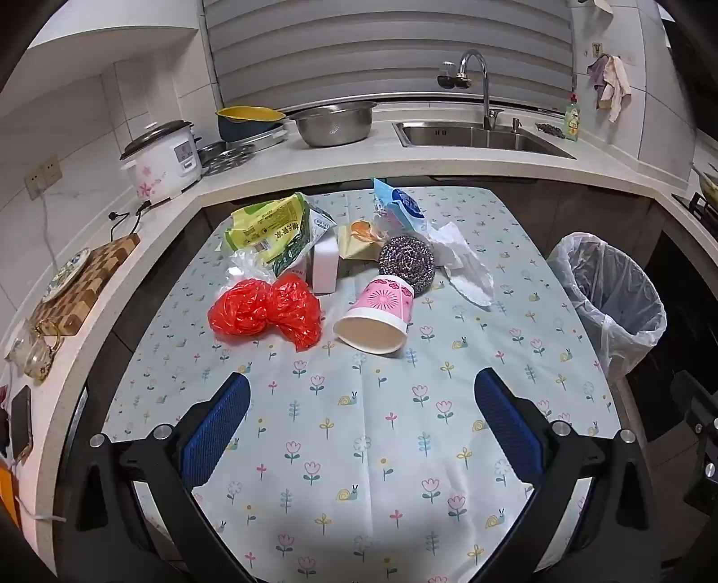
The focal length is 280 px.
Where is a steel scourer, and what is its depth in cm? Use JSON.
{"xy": [408, 264], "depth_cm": 33.7}
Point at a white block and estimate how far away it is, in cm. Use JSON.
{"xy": [325, 264], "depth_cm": 35.2}
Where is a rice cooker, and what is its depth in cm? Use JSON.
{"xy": [161, 157], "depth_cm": 56.1}
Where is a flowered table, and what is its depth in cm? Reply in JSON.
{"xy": [359, 426], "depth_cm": 24.2}
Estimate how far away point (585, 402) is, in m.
0.205
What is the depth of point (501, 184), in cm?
59.9
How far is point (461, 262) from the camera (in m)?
0.356
